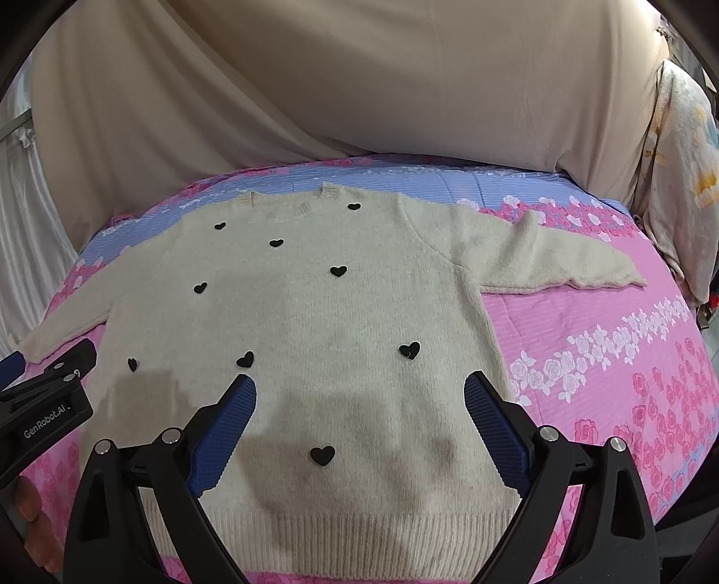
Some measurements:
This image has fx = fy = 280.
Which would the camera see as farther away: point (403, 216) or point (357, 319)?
point (403, 216)
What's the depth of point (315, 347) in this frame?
approximately 0.276 metres
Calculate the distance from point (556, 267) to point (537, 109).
approximately 0.353 metres
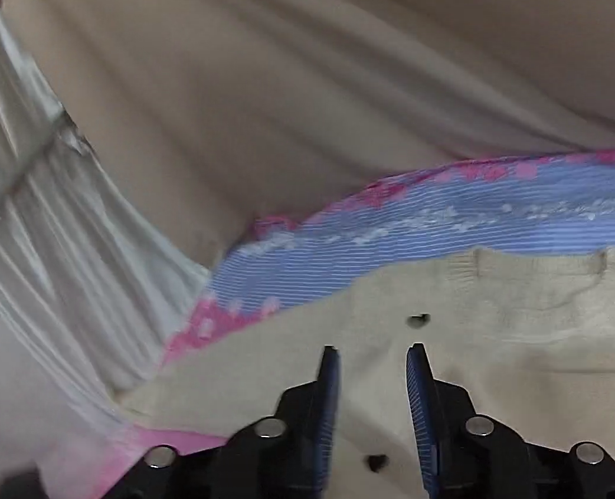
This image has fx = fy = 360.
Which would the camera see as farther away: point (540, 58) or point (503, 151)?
point (503, 151)
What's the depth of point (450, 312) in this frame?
approximately 0.332 metres
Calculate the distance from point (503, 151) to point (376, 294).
approximately 0.258 metres
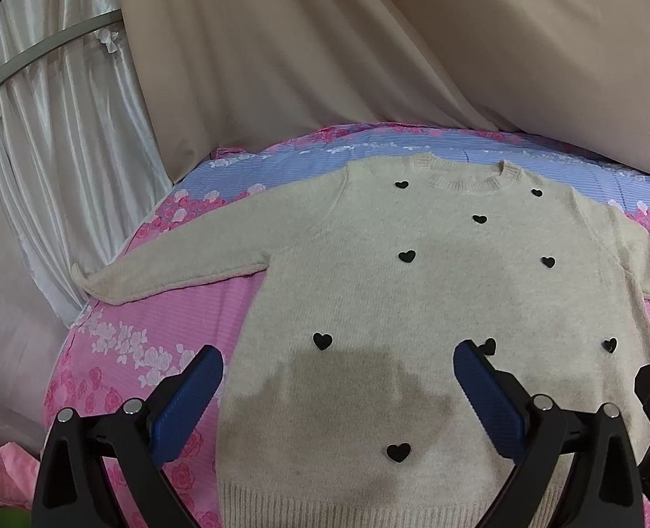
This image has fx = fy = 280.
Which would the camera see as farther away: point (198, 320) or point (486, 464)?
point (198, 320)
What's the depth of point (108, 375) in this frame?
approximately 0.305 metres
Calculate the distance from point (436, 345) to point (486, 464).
approximately 0.127 metres
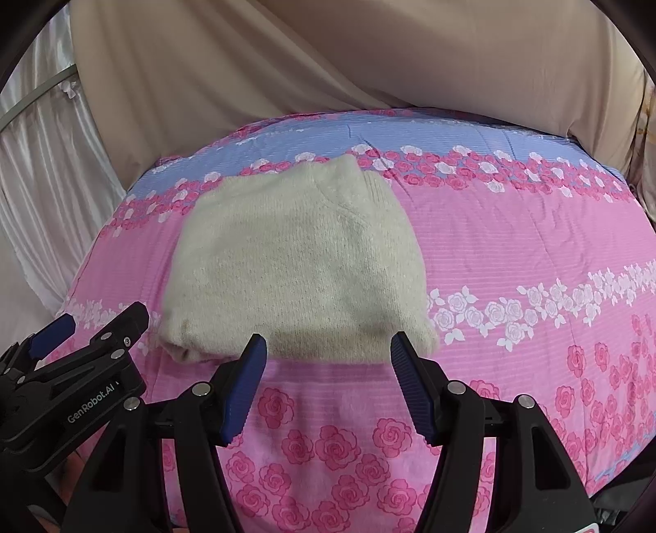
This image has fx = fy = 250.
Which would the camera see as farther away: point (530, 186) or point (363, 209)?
point (530, 186)
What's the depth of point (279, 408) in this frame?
approximately 0.205 metres
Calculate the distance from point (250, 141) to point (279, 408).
approximately 0.555 metres
